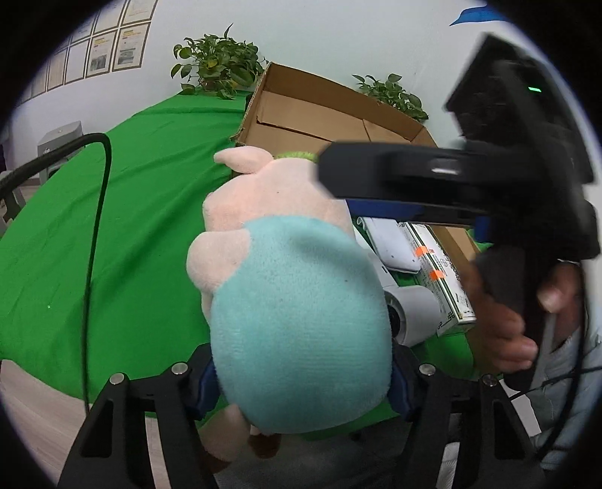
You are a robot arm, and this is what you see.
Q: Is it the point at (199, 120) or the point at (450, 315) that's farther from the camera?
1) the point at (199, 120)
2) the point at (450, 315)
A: 1
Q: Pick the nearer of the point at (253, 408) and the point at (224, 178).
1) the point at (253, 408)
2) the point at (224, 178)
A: 1
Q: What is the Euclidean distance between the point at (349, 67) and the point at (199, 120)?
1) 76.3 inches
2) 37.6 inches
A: 2
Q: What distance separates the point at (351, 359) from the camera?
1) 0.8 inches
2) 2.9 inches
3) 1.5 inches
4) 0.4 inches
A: 2
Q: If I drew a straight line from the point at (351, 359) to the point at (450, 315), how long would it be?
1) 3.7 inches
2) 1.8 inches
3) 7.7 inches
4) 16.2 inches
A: 3
